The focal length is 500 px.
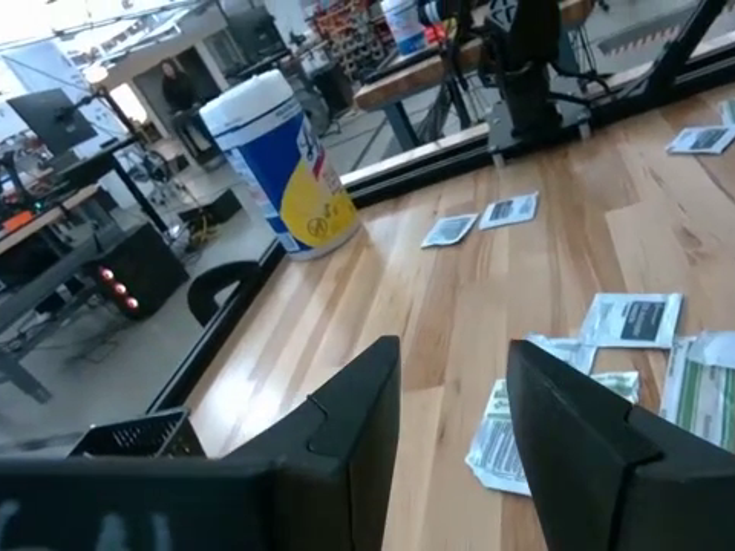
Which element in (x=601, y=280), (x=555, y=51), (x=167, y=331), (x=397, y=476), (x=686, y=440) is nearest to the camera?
(x=686, y=440)

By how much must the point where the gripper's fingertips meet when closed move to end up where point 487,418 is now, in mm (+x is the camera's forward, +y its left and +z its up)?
(197, -54, -70)

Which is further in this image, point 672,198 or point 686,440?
point 672,198

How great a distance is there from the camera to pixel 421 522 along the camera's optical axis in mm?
270

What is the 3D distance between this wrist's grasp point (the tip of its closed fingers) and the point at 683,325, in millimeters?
252

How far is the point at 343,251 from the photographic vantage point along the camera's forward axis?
24.93 inches

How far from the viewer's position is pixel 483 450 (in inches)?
11.30

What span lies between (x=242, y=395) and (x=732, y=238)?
1.380 ft

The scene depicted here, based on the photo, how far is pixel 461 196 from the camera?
606mm

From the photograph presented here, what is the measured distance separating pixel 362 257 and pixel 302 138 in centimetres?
15.8

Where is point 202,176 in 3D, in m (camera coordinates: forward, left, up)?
(5.141, 1.625, 0.983)

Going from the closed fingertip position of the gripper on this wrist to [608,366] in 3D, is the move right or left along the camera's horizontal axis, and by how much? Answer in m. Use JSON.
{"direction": "right", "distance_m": 0.127}

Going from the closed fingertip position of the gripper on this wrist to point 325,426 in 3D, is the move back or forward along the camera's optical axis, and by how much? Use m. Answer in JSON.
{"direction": "back", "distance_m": 0.041}

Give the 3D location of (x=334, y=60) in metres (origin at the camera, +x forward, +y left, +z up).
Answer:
(4.861, 0.308, 2.077)

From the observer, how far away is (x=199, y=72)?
512.3cm

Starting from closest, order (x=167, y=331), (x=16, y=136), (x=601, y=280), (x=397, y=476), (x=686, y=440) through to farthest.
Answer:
(x=686, y=440) → (x=397, y=476) → (x=601, y=280) → (x=167, y=331) → (x=16, y=136)

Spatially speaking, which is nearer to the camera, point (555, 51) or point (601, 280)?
point (601, 280)

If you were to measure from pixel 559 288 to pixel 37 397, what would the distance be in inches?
141.39

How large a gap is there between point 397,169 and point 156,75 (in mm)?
5128

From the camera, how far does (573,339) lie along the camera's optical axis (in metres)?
0.323

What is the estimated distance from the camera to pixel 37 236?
3.696 m

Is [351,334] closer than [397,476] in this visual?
No

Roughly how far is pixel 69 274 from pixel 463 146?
3550mm

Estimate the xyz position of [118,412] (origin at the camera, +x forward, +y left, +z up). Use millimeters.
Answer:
(2561, 1218, -677)

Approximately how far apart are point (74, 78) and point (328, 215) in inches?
200.22

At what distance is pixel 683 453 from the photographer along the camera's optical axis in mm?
56

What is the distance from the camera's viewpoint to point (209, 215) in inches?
173.16
